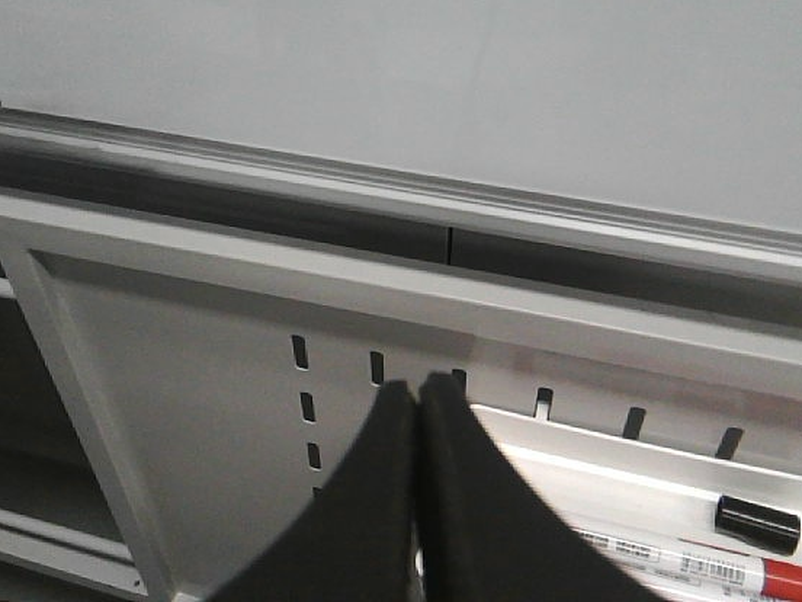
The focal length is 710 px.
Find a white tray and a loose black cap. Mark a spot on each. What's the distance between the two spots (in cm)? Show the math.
White tray: pixel (648, 487), depth ≈ 33.2 cm
Loose black cap: pixel (757, 522), depth ≈ 31.3 cm
Gap in the image plane ≈ 4.2 cm
Depth gap = 33.2 − 31.3 = 1.9 cm
Total distance = √(gap in the image plane² + depth gap²) = √(4.2² + 1.9²) = 4.6 cm
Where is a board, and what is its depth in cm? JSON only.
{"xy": [459, 35], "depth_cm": 23.2}
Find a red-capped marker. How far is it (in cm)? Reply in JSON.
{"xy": [706, 566], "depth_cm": 29.9}
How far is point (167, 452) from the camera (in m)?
0.447
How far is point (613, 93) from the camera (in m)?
0.229
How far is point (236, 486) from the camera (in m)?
0.451
